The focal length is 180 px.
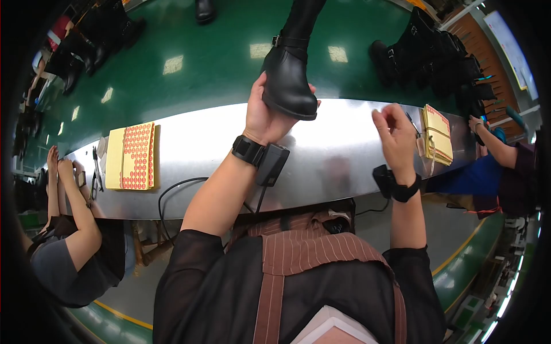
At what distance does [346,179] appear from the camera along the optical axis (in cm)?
45.7

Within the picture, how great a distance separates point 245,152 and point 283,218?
206mm

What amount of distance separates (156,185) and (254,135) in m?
0.263

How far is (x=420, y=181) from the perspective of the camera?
0.240m

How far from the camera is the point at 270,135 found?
28.3 centimetres

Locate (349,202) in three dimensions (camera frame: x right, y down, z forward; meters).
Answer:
(0.231, 0.112, 0.545)

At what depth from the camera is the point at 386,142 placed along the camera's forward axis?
23.8 centimetres

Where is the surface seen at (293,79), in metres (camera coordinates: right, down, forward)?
(0.021, -0.137, 0.243)

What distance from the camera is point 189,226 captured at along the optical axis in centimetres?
27.7

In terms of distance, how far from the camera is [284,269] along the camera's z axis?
188 mm

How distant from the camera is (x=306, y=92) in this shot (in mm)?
240

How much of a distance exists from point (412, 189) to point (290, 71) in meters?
0.287

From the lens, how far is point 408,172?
0.231 meters

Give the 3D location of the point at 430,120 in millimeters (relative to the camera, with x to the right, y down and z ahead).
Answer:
(508, -163, 414)

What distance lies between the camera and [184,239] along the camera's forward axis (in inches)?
9.92
